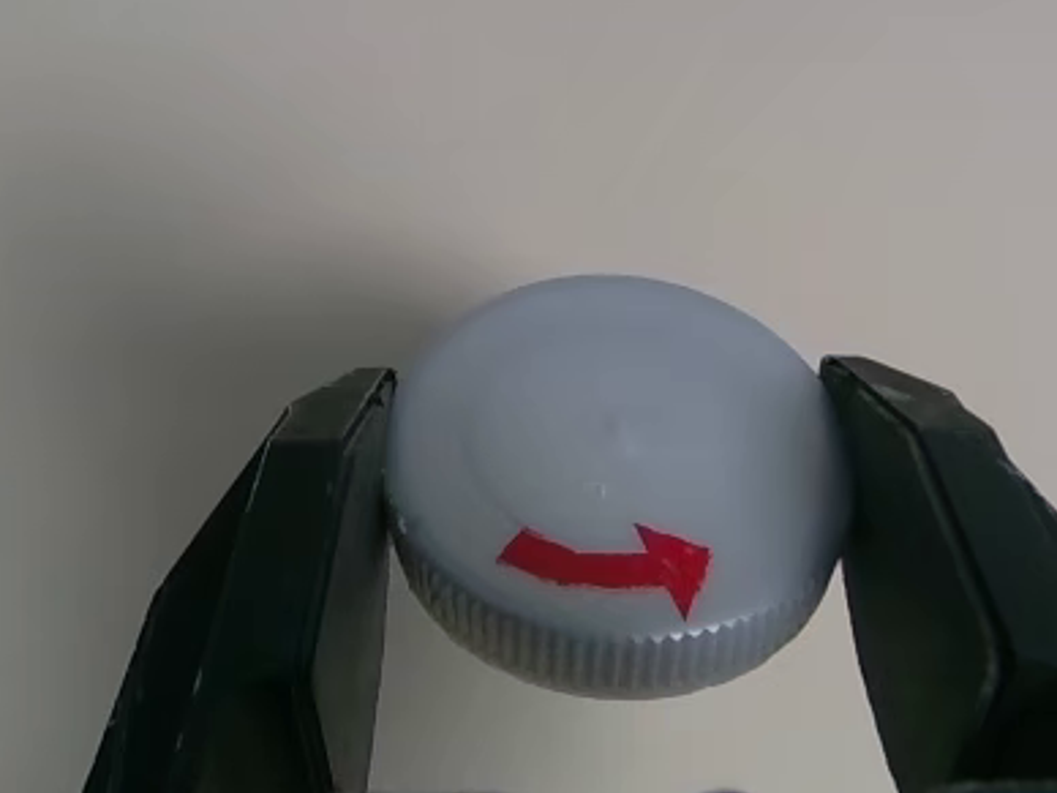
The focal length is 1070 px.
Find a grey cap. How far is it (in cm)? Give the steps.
Pixel: (617, 486)
Endpoints: (385, 487), (848, 487)
Span in the image = 848 - 385 = 463 px
Real span ≈ 5.0 cm
Distance from the camera = focal length × real span / span in the image = 1070 × 5.0 / 463 = 11.6 cm
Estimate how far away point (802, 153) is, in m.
0.26
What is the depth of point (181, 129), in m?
0.25
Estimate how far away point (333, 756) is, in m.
0.08
